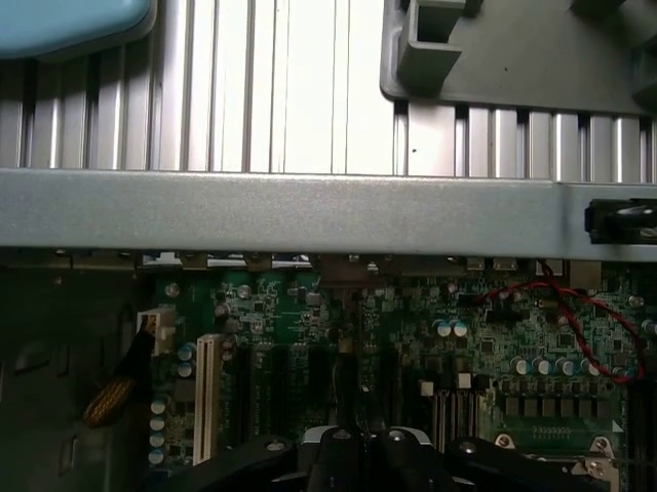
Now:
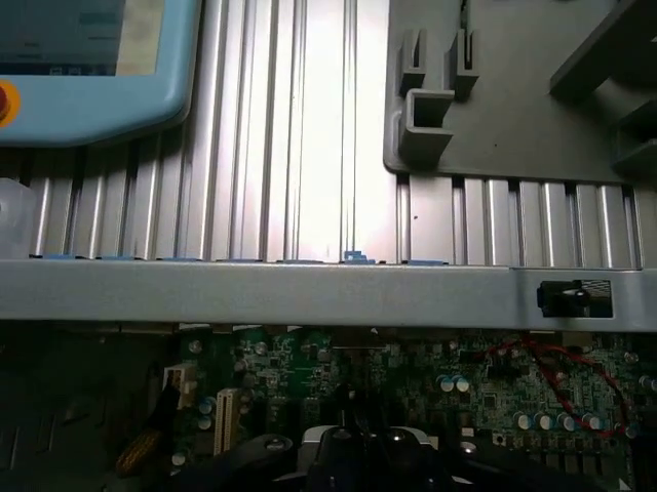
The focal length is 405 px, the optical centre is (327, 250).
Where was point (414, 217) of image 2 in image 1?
[412, 151]
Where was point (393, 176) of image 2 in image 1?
[390, 104]
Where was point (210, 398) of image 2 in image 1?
[190, 344]
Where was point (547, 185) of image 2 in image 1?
[559, 116]
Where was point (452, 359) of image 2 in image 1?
[450, 303]
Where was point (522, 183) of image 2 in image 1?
[531, 114]
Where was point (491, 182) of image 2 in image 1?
[498, 113]
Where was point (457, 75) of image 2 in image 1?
out of view
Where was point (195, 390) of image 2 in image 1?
[173, 335]
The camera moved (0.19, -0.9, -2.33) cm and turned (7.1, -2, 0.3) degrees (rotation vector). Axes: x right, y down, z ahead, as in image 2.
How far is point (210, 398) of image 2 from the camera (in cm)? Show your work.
Same point in image 1: (190, 344)
Lens distortion: small
Corrected for the turn = (190, 344) rotated by (-7.1, 2, -0.3) degrees = (201, 398)
Parallax in x = 201 - 210 = -9 px, too small to triangulate
Depth ≈ 24.9 cm
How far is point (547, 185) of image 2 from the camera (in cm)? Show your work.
Same point in image 1: (559, 116)
Lens distortion: small
Corrected for the turn = (559, 116) rotated by (-7.1, 2, -0.3) degrees = (570, 166)
Parallax in x = 570 - 547 = 23 px
Pixels from centre = 570 - 327 = 243 px
Depth = (focal length × move right - pixels from centre × move ahead) / parallax = (405 × 0.19 - 243 × (-2.33)) / 23 = (76.95 - (-566.19)) / 23 = 643.14 / 23 = 28.0 cm
